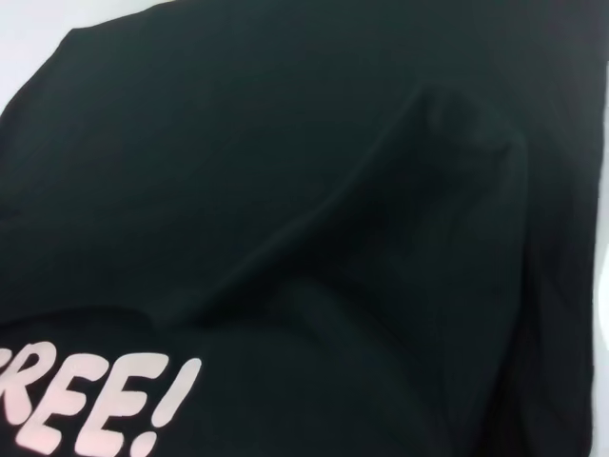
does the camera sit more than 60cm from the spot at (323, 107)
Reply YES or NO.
NO
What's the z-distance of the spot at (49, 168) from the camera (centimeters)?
48.1cm
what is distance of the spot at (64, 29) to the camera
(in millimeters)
667mm
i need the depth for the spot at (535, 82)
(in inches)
12.4in
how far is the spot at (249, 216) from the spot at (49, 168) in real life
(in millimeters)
231mm
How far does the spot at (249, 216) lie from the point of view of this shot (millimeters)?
344mm
